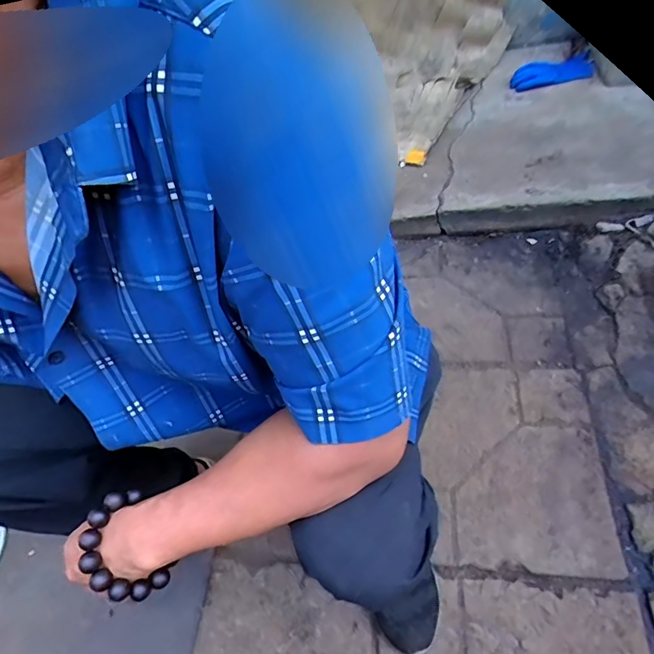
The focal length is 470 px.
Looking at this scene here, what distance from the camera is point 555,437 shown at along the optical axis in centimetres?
89.9

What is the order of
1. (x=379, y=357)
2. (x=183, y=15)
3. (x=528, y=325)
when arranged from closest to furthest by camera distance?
(x=183, y=15) → (x=379, y=357) → (x=528, y=325)

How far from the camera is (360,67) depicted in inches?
15.38

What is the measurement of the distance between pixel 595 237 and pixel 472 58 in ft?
2.662

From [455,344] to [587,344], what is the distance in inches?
10.81

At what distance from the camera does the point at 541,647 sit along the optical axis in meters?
0.714

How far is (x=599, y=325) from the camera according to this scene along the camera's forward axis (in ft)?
3.421

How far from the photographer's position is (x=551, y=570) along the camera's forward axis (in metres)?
0.777

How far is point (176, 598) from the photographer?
85.3cm

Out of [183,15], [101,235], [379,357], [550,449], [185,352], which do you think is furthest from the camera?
[550,449]

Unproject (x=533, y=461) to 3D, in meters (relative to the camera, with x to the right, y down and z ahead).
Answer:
(0.384, 0.250, 0.875)

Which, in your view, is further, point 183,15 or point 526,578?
point 526,578

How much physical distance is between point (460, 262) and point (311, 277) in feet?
2.648

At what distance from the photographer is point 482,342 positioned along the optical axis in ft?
3.453

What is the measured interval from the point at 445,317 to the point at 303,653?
0.738 metres

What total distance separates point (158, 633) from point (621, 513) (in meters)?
0.825

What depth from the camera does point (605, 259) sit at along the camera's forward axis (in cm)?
116.0

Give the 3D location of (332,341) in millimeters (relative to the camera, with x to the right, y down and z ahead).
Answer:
(4, 10, 312)

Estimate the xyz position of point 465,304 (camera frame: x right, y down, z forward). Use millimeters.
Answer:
(335, -54, 1137)

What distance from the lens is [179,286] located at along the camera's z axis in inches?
11.96

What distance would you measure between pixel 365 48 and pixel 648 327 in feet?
3.171

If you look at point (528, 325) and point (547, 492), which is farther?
point (528, 325)

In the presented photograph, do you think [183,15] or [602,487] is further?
[602,487]
